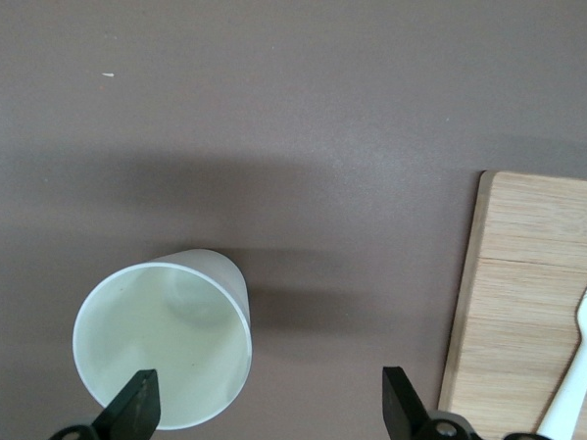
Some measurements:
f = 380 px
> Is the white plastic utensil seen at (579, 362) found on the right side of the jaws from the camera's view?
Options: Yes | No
Yes
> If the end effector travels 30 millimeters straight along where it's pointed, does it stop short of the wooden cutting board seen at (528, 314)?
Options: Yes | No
Yes
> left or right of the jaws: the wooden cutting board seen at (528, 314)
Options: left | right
right
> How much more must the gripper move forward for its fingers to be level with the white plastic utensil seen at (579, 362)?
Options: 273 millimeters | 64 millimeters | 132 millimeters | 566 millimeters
64 millimeters
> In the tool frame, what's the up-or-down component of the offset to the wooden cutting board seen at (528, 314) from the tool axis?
Up: 5 millimeters
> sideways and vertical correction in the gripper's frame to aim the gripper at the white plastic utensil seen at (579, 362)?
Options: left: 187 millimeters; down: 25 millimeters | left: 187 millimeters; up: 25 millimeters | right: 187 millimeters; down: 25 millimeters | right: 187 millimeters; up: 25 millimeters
right: 187 millimeters; down: 25 millimeters
